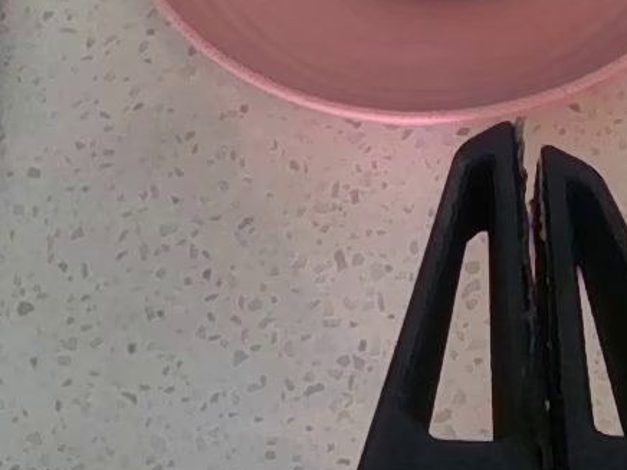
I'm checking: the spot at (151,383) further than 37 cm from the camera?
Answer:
no
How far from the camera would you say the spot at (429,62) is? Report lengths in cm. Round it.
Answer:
About 27 cm from the camera.
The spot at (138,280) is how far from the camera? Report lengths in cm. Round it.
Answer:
I'd say 27 cm.
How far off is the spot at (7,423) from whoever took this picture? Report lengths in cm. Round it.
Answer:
About 27 cm.
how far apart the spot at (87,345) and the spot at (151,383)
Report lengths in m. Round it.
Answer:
Roughly 0.02 m in a straight line.
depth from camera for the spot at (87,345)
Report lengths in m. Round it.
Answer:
Maybe 0.27 m.
